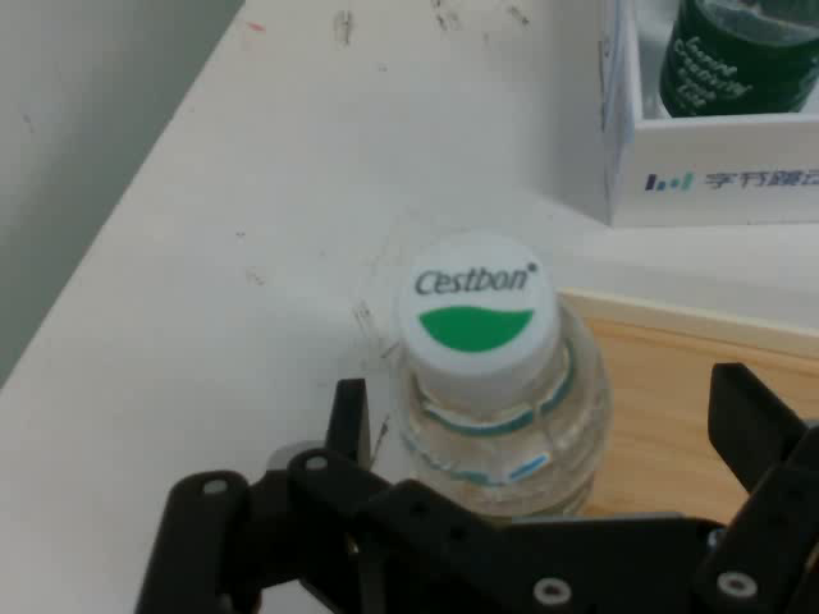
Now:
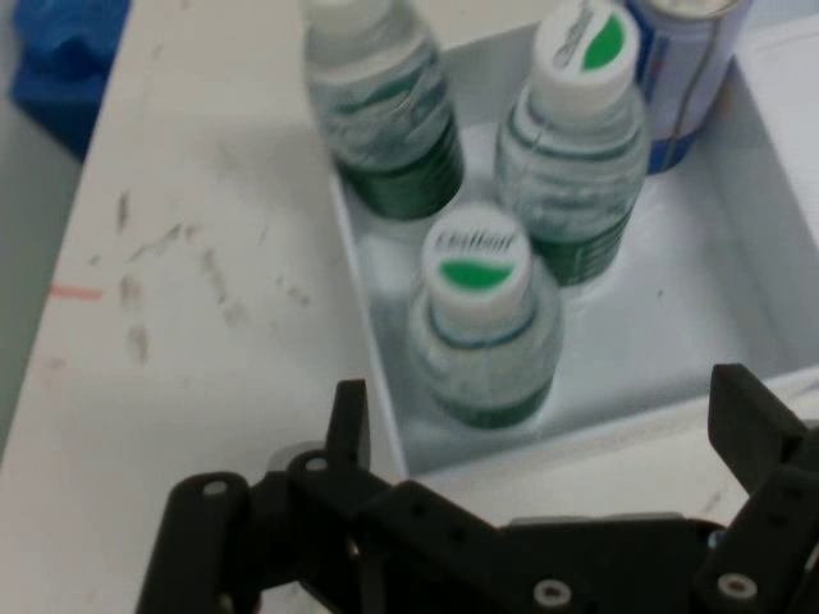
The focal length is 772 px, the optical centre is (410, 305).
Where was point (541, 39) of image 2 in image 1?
out of view
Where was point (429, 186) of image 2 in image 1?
out of view
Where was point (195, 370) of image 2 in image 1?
[394, 62]
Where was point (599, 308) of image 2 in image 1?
out of view
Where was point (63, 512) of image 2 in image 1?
[230, 160]
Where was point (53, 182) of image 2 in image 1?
out of view
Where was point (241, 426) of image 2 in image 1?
[428, 122]
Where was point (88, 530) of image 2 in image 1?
[252, 181]
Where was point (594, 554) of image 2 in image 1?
on the gripper
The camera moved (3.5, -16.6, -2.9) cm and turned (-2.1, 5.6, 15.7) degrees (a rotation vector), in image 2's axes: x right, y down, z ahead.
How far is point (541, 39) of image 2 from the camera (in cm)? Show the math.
In image 1: out of view, so can't triangulate
Depth by eye ~ 24.4 cm
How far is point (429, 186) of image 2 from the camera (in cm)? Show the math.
In image 1: out of view, so can't triangulate
Depth by eye ~ 36.7 cm
